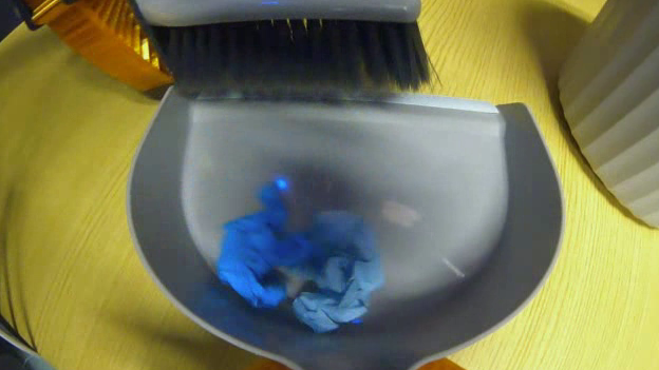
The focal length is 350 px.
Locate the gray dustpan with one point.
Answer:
(346, 212)

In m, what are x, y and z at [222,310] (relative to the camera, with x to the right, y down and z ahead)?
(-0.045, 0.058, 0.127)

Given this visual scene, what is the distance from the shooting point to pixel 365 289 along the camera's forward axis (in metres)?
0.14

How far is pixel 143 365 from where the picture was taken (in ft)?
0.44

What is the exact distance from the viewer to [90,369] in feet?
0.42

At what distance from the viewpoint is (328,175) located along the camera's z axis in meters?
0.17

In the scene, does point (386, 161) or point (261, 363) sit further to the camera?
point (386, 161)

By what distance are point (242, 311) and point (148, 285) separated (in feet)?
0.20

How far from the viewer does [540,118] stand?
0.667 ft

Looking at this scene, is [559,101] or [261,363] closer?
[261,363]

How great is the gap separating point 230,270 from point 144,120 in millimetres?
138

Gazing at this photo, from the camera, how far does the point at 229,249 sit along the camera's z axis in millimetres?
150

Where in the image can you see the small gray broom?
(288, 47)

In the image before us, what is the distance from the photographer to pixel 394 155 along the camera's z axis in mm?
175

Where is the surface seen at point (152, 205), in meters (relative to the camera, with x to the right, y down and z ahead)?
(-0.083, 0.010, 0.143)

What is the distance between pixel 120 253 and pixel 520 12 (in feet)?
1.38

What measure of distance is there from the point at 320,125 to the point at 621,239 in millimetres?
214

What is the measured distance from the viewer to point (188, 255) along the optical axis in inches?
5.81

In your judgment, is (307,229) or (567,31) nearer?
(307,229)
